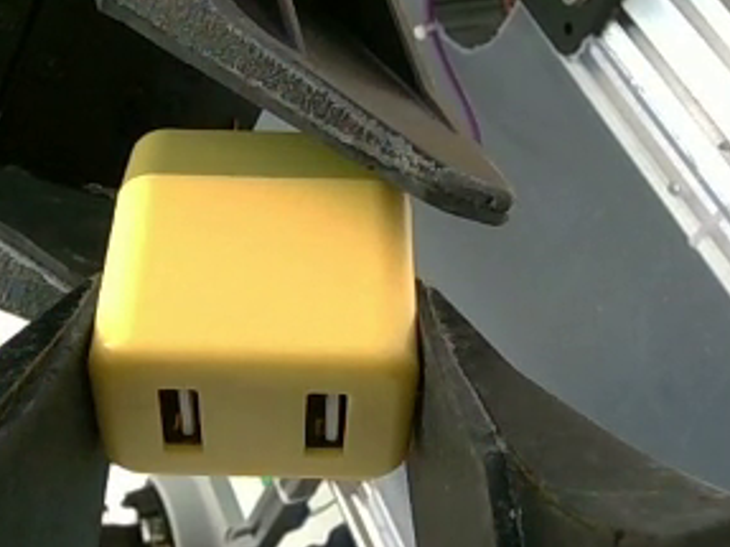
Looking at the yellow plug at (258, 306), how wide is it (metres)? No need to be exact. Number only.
0.04
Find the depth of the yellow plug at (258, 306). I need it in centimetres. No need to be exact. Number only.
12
